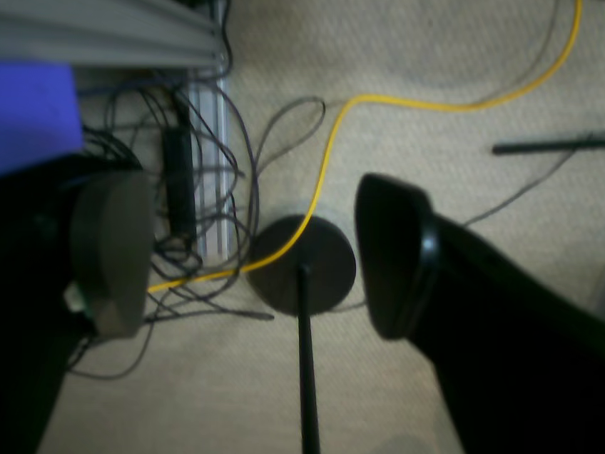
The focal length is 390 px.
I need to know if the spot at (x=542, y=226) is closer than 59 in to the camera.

Yes.

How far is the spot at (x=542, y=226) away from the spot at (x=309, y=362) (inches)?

21.8 in.

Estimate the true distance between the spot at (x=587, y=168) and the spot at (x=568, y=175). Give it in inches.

1.3 in.

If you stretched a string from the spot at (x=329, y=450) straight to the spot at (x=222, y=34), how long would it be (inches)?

39.7 in.

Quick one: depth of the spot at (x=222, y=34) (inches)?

22.8 in.

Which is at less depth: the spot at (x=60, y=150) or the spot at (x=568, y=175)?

The spot at (x=60, y=150).

